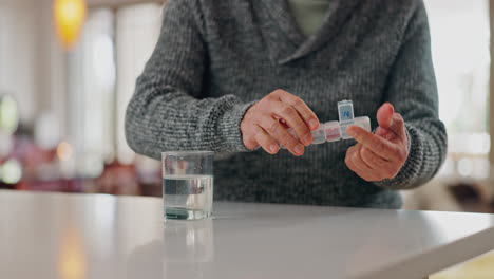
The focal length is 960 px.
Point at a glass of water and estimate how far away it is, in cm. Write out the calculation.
Location: (187, 184)
Endpoints: (187, 219), (188, 151)
Size in the image = √((188 − 187)² + (219 − 151)²) = 68 px
Real size ≈ 9.7 cm
Distance = focal length × real size / size in the image = 960 × 9.7 / 68 = 136.9 cm
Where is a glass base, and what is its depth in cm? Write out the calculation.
Location: (186, 214)
Endpoints: (165, 212), (210, 215)
Size in the image = √((210 − 165)² + (215 − 212)²) = 45 px
Real size ≈ 6.5 cm
Distance = focal length × real size / size in the image = 960 × 6.5 / 45 = 138.7 cm
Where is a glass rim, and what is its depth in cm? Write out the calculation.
Location: (188, 153)
Endpoints: (162, 153), (213, 152)
Size in the image = √((213 − 162)² + (153 − 152)²) = 51 px
Real size ≈ 7.5 cm
Distance = focal length × real size / size in the image = 960 × 7.5 / 51 = 141.2 cm
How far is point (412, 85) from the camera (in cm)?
179.7
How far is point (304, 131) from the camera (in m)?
1.37
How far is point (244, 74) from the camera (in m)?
1.86
